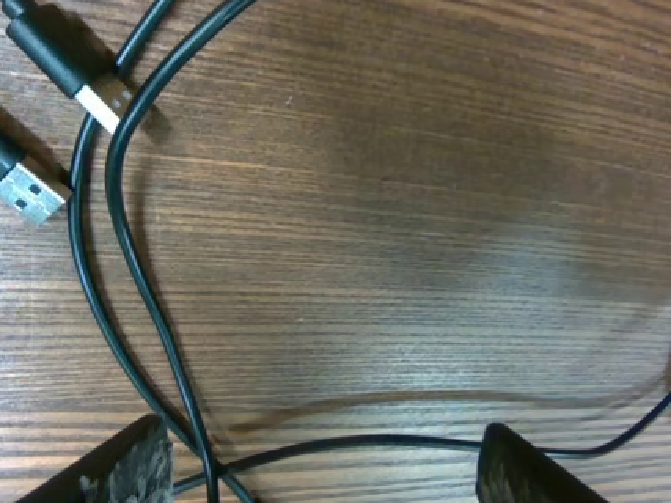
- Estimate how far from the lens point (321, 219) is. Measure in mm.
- Approx. 146 mm
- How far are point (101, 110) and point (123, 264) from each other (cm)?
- Approx. 3.9 cm
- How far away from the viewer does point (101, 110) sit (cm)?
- Approx. 11.5 cm
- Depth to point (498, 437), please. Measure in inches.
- Approx. 3.4 in
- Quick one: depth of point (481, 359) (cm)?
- Approx. 18.0 cm
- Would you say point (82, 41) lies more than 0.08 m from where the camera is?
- Yes
